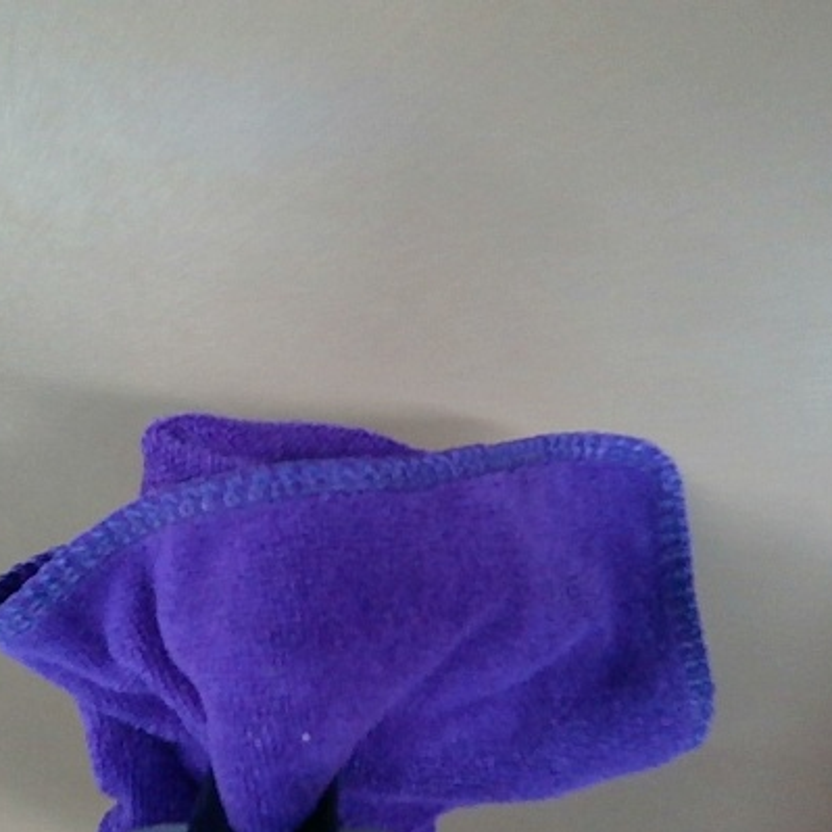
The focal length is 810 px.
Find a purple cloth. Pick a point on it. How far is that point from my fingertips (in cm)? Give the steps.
Where the fingertips would meet: pixel (279, 797), depth ≈ 16.4 cm
Purple cloth: pixel (459, 626), depth ≈ 13.6 cm
Ahead = object depth - fingertip depth = 13.6 - 16.4 = -2.8 cm
Right of the fingertips ≈ 3.2 cm
Down from the fingertips ≈ -3.9 cm
Distance = sqrt(ahead^2 + right^2 + down^2) = sqrt((-2.8)^2 + 3.2^2 + (-3.9)^2) = 5.8 cm
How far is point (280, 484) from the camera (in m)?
0.134
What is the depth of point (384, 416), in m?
0.221
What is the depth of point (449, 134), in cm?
20.6
